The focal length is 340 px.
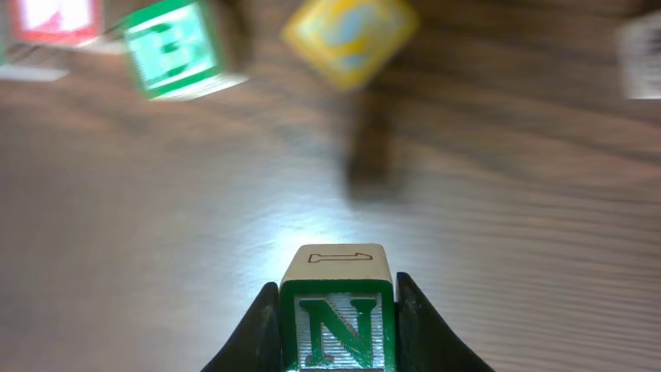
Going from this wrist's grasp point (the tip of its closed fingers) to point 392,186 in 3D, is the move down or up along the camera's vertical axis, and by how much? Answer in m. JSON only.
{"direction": "up", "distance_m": 0.034}

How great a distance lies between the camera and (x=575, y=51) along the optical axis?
0.431 ft

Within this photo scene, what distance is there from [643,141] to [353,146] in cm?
11.9

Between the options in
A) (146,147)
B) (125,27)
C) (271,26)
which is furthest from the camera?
(146,147)

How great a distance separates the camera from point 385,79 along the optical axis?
0.142 m

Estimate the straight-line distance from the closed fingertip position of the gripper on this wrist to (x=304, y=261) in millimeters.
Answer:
15

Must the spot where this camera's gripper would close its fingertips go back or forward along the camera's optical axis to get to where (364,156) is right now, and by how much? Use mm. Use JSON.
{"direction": "forward", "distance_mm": 57}

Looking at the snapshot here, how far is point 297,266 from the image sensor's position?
0.317 ft

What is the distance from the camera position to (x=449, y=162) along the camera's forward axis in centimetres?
14.8

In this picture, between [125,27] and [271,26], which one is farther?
[271,26]

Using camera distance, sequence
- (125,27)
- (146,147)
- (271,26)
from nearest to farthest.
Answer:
(125,27), (271,26), (146,147)

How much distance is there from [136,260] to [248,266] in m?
0.063

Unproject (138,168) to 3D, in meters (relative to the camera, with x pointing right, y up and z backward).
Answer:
(-0.094, 0.008, -0.167)

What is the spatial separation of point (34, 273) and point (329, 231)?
0.174 metres

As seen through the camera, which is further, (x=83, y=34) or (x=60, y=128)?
(x=60, y=128)

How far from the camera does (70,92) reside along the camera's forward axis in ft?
0.528

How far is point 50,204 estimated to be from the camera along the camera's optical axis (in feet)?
0.584

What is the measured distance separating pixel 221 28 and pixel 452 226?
133 mm

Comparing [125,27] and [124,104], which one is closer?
[125,27]

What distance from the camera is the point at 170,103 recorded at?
15.6 centimetres

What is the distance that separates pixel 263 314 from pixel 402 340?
0.033 m

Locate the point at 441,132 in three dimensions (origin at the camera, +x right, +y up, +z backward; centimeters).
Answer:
(5.0, 2.2, -14.5)

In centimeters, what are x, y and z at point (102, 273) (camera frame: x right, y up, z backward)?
(-12.5, -4.9, -18.5)

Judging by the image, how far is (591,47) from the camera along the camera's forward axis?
13.0 centimetres

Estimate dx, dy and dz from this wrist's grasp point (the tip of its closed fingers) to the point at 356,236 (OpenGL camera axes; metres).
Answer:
(0.015, 0.010, -0.067)

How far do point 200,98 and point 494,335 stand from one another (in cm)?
18.2

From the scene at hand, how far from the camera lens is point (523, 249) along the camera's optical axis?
15.3cm
